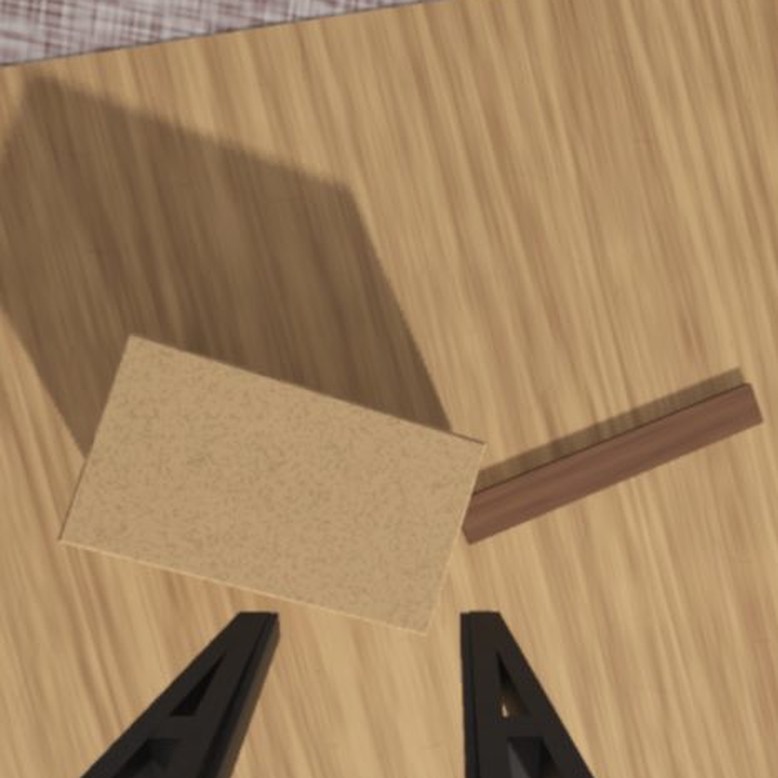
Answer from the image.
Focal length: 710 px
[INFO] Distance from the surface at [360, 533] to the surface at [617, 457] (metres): 0.093
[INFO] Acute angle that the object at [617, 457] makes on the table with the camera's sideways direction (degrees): 20
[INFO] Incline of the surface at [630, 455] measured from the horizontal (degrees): 0
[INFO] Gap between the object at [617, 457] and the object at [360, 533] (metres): 0.006
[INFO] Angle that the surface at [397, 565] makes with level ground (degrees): 0
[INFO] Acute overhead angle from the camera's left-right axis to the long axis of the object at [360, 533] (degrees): 18
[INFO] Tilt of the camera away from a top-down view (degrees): 6
